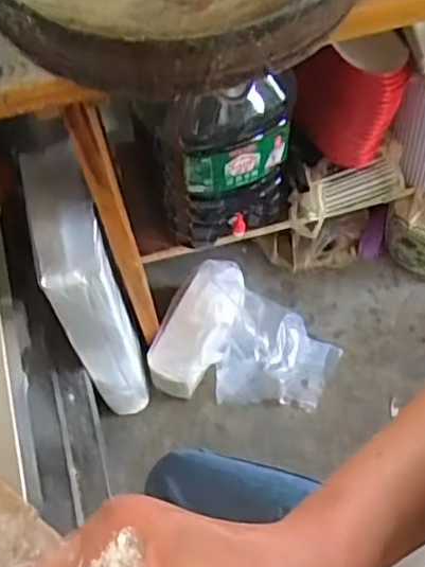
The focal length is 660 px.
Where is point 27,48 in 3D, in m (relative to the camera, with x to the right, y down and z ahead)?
(-0.191, -0.240, 0.717)

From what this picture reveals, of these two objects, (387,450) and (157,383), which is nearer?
(387,450)

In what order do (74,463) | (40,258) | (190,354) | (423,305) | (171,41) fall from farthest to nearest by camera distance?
1. (423,305)
2. (190,354)
3. (74,463)
4. (40,258)
5. (171,41)

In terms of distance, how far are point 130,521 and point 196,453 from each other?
55.1cm

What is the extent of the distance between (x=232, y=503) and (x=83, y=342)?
504 millimetres

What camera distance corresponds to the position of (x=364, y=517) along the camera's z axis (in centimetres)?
26.2

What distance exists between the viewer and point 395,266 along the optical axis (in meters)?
1.431

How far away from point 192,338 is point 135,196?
401mm

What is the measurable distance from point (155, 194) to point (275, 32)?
0.817 metres

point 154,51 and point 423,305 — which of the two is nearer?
point 154,51

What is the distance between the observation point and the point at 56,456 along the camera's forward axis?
3.336 ft

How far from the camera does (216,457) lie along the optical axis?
748mm

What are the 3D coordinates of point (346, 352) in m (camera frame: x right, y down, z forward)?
(0.272, 0.143, 1.330)

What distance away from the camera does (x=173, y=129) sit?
97.7cm

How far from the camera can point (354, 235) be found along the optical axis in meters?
1.467

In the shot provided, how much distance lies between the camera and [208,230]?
3.914 ft

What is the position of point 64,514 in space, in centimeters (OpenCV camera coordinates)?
(-21.8, 34.1, 94.9)

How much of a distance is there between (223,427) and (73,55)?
0.790 metres

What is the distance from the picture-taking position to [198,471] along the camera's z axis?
2.374 ft

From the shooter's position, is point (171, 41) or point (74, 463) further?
point (74, 463)

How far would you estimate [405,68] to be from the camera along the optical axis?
1.081 m

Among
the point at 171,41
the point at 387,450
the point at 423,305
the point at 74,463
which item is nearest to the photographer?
the point at 387,450

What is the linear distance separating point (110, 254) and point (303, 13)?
484mm
